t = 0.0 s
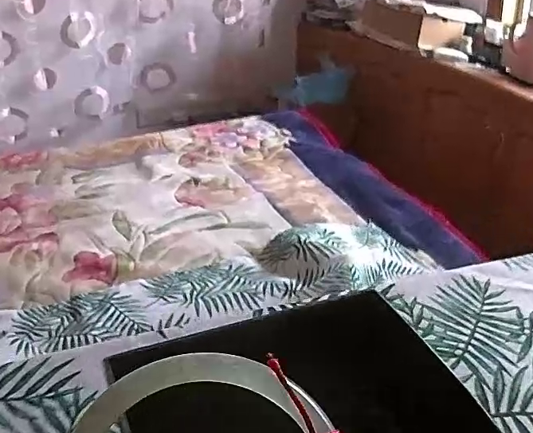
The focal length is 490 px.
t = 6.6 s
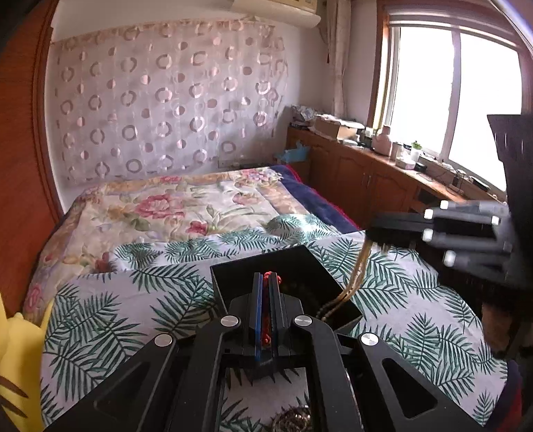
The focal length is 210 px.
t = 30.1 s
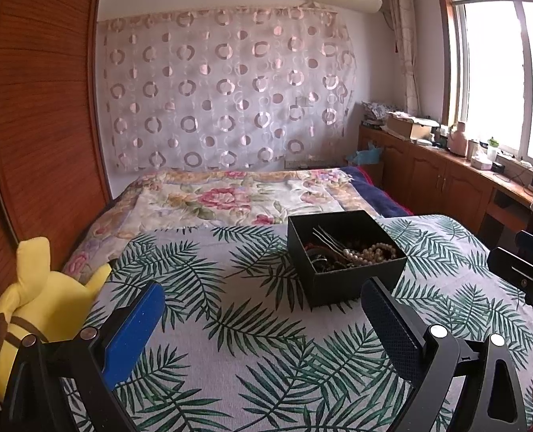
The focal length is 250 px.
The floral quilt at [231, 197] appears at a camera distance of 124.2 centimetres.
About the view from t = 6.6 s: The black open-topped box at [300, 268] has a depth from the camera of 27.6 centimetres.
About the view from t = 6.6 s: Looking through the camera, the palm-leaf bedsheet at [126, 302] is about 22.6 centimetres away.
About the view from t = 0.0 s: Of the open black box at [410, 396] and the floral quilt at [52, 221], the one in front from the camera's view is the open black box.
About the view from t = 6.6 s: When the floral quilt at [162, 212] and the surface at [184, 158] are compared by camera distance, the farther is the surface at [184, 158].
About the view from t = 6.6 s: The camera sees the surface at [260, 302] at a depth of 9.4 centimetres.
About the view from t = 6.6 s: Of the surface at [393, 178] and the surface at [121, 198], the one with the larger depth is the surface at [393, 178].
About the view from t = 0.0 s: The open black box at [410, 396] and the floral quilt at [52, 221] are 88.8 centimetres apart.
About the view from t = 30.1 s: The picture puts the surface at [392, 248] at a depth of 28.9 centimetres.
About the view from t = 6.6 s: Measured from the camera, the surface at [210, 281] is 28.2 centimetres away.
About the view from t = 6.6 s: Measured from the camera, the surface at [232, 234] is 82.2 centimetres away.
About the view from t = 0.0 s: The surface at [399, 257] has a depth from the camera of 86.5 centimetres.
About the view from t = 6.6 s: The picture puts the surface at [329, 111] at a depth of 192.4 centimetres.
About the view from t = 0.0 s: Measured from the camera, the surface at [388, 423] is 20.4 centimetres away.
